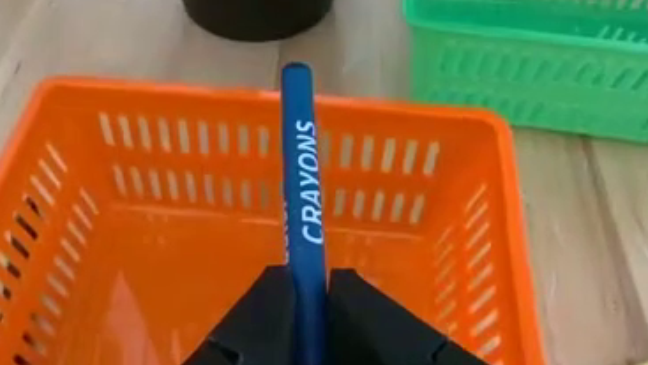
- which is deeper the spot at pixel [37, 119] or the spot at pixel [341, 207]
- the spot at pixel [341, 207]
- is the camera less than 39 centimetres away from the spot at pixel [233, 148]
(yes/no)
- yes
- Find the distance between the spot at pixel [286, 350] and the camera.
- 7.1 centimetres
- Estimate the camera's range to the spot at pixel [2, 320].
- 15.7 centimetres
